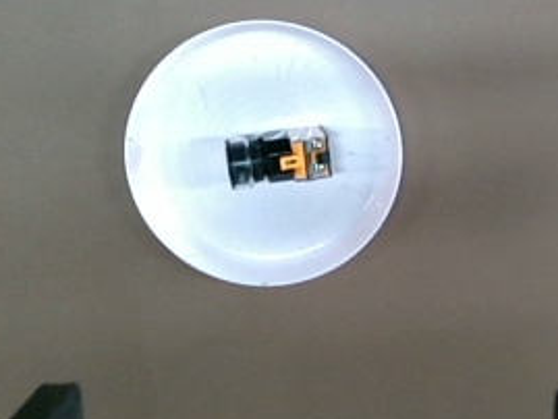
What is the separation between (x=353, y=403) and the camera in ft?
2.041

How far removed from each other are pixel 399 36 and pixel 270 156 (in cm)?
11.9

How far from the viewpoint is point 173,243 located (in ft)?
1.871

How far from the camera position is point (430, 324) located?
1.960ft

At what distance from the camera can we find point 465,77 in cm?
53.6

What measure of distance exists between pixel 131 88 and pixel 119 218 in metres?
0.094

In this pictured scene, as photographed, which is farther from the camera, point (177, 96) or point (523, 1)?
point (177, 96)

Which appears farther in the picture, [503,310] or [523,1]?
[503,310]

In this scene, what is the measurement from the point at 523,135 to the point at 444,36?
91 mm

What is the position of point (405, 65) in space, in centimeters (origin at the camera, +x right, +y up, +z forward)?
(8.6, 9.8, 53.6)

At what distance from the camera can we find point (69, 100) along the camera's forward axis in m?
0.560

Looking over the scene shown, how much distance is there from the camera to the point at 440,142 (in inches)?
21.72

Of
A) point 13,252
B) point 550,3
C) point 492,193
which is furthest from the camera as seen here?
point 13,252

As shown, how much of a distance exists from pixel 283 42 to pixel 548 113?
0.625ft

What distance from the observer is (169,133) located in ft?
1.835

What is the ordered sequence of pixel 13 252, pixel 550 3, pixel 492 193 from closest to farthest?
1. pixel 550 3
2. pixel 492 193
3. pixel 13 252

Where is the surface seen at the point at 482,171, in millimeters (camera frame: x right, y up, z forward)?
(144, 27, 557)

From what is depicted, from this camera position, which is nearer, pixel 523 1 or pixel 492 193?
pixel 523 1

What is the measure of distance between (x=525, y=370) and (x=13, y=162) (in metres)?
0.400

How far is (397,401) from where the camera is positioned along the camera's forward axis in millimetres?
619

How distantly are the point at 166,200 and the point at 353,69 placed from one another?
0.519 ft

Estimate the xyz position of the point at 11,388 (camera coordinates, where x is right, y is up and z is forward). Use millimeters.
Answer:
(-194, -130, 635)

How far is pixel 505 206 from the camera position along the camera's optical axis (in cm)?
56.4
